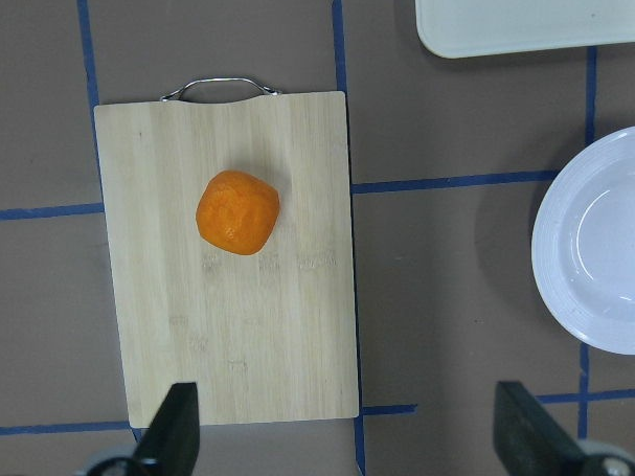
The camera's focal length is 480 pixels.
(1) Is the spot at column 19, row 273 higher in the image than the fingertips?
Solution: Yes
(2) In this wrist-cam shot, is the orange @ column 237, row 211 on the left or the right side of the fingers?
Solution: Left
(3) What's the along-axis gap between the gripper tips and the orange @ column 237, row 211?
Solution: ~0.253 m
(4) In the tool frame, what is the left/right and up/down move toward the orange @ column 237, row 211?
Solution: Left 0.069 m / up 0.042 m
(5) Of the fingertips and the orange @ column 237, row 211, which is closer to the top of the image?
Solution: The orange @ column 237, row 211
